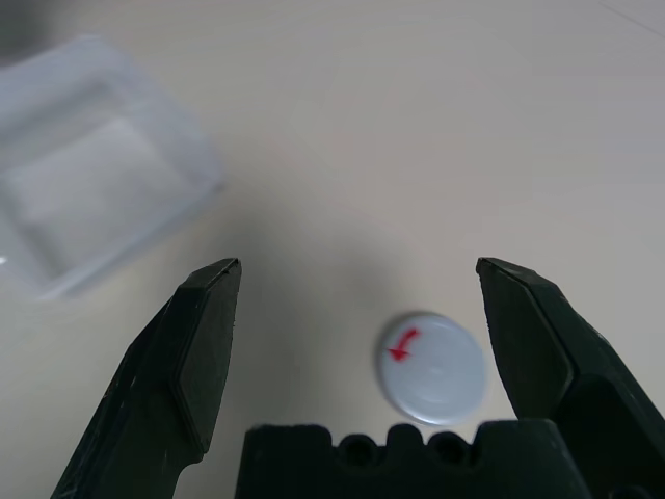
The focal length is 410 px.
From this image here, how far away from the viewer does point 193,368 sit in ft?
0.267

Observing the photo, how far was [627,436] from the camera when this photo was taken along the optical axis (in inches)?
2.65

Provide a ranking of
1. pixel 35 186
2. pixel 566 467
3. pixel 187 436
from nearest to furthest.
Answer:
pixel 566 467 → pixel 187 436 → pixel 35 186

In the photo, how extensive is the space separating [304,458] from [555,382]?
0.178 feet

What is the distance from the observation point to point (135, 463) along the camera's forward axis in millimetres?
65

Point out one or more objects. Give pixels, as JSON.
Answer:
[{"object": "box", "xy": [88, 167]}, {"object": "cap", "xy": [431, 367]}]

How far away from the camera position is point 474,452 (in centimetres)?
6.1

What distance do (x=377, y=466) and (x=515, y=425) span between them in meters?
0.023

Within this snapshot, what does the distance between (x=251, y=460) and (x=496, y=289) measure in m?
0.081

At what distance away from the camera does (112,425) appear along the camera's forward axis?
0.065 meters

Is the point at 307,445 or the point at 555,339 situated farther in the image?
the point at 555,339

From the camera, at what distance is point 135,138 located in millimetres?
265

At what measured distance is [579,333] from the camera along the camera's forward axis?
3.32 inches

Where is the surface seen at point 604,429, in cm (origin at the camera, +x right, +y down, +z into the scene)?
(5.0, 3.3, 7.2)

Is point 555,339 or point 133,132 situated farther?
point 133,132

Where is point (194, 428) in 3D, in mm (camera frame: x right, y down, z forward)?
(-25, 35, 79)

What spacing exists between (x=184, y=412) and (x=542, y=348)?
75 millimetres

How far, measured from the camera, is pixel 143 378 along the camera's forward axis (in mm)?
72
